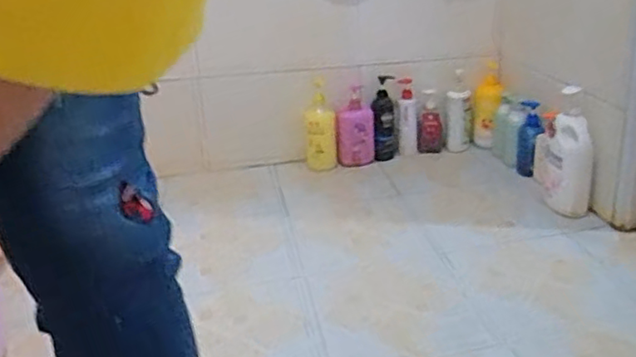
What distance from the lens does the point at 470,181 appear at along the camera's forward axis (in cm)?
160.6

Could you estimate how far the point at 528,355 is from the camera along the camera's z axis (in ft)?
3.168

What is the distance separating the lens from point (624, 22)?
1.172 metres

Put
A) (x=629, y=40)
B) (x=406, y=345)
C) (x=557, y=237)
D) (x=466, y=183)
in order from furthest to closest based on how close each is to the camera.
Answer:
1. (x=466, y=183)
2. (x=557, y=237)
3. (x=629, y=40)
4. (x=406, y=345)

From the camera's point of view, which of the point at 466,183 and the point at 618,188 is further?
the point at 466,183

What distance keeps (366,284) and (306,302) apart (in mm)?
135

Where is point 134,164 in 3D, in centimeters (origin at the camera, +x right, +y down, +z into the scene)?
(-14.2, -1.2, 48.6)

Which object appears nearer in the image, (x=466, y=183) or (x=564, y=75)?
(x=564, y=75)

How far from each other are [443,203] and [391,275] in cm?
42.3

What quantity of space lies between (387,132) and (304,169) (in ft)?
0.846

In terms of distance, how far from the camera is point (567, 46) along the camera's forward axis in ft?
4.417

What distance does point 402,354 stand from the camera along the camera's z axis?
99.2cm

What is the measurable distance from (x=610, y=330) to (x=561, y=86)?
2.022 feet

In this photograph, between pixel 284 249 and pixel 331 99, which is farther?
pixel 331 99

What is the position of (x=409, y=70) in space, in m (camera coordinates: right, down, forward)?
(0.259, -0.307, 1.645)

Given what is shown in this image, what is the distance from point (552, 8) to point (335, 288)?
0.838 m

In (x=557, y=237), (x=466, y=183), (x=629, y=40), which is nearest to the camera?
(x=629, y=40)

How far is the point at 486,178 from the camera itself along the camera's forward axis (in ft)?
5.211

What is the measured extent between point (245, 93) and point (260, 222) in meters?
0.377

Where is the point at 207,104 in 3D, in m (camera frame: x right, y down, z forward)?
(-0.292, -0.201, 1.622)

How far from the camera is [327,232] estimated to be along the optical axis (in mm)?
1397

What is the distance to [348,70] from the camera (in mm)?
1614

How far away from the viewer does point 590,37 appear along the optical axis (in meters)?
1.267
